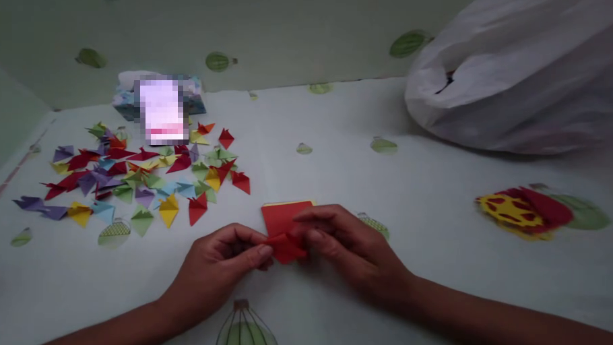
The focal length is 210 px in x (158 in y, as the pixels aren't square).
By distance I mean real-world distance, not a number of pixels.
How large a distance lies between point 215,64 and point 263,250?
0.458 metres

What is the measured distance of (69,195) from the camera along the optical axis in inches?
9.39

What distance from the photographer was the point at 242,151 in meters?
0.362

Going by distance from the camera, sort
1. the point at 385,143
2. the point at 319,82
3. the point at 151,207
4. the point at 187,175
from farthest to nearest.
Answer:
the point at 319,82 → the point at 385,143 → the point at 187,175 → the point at 151,207

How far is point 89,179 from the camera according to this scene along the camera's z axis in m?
0.252

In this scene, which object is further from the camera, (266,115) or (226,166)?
(266,115)

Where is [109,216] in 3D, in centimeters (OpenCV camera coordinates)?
(-28.0, 8.7, 23.6)

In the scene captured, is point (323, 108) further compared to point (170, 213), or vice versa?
point (323, 108)

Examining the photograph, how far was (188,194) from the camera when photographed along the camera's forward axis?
28.6 centimetres

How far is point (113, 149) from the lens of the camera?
0.302m

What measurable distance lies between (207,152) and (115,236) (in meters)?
0.222

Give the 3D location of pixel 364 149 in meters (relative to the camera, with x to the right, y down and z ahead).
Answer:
(0.092, -0.052, 0.410)

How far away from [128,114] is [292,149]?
1.151ft

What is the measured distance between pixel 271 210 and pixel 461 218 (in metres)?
0.249

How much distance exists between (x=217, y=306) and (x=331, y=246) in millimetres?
127

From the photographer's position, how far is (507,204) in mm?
374

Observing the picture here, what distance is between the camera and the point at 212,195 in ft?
0.956

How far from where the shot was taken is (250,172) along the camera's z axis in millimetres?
333

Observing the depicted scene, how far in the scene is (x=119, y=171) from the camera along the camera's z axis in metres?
0.280

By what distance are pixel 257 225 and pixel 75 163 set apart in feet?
1.178

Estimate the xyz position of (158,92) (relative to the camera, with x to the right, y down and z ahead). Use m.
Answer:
(-0.265, -0.196, 0.323)

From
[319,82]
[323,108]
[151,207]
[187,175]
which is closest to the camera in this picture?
[151,207]

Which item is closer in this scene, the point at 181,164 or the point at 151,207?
the point at 151,207
